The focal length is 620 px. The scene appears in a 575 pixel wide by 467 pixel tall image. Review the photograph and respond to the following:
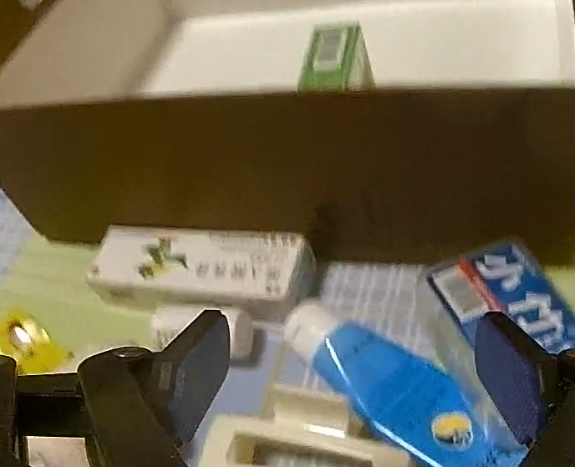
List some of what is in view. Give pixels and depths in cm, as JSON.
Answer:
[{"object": "blue tube", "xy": [395, 387], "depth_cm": 26.2}]

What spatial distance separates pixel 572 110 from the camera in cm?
20.9

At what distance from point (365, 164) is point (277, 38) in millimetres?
254

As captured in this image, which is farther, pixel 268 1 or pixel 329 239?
pixel 268 1

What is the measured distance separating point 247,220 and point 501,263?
0.428 ft

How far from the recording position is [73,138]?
307mm

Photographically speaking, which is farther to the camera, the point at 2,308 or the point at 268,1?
the point at 268,1

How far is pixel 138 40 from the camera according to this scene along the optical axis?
505mm

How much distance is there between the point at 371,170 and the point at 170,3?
342 mm

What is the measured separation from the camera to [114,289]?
34.6 cm

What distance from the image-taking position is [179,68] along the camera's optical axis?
495 mm

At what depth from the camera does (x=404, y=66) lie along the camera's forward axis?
1.364 ft

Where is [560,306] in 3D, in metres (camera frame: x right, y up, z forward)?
(0.113, -0.032, 0.243)

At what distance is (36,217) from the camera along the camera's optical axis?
394mm

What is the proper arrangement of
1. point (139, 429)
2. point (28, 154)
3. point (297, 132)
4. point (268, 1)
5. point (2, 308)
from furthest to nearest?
1. point (268, 1)
2. point (2, 308)
3. point (28, 154)
4. point (297, 132)
5. point (139, 429)

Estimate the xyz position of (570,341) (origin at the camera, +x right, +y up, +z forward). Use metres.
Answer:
(0.112, -0.045, 0.230)

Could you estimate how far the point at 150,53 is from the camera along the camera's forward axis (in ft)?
1.695

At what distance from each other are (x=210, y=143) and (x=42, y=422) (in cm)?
20.3
